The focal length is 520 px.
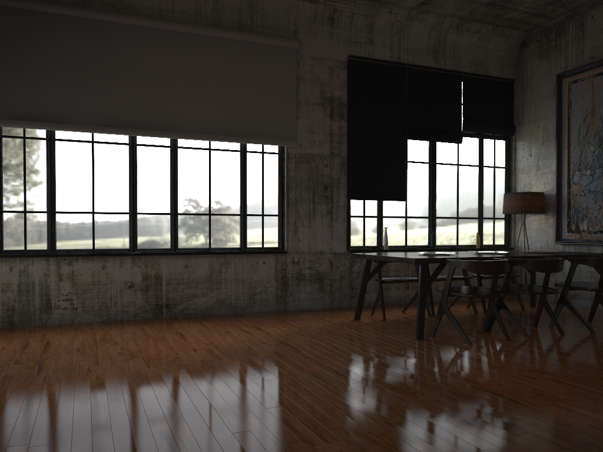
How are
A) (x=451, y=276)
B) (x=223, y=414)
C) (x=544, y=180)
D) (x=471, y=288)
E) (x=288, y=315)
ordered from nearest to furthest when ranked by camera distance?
1. (x=223, y=414)
2. (x=451, y=276)
3. (x=471, y=288)
4. (x=288, y=315)
5. (x=544, y=180)

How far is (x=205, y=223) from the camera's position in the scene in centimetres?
830

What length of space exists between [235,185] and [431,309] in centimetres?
370

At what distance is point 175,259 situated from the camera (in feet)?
26.4

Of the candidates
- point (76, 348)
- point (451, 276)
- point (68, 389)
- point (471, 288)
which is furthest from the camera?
point (471, 288)

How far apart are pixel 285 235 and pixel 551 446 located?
5.98 m

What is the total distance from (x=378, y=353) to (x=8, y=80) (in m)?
6.08

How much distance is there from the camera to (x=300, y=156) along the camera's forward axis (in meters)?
8.79

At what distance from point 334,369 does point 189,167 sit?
448cm

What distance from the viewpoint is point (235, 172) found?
8.47 metres

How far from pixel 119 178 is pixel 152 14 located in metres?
2.51

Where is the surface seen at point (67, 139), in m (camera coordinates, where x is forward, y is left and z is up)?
(7.50, 3.37, 1.49)

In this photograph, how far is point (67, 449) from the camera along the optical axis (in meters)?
3.17

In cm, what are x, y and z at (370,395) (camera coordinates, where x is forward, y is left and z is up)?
(421, -56, -123)

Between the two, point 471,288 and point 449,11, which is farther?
point 449,11

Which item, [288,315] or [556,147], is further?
[556,147]

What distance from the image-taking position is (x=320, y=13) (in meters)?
8.83

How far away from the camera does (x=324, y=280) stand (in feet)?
29.6

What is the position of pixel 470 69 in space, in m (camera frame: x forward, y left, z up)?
(10.12, -3.27, 3.37)

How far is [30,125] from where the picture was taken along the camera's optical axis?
23.3ft

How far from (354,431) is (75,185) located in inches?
231

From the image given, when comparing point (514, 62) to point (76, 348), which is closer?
point (76, 348)

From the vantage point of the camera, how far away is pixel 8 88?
7091mm
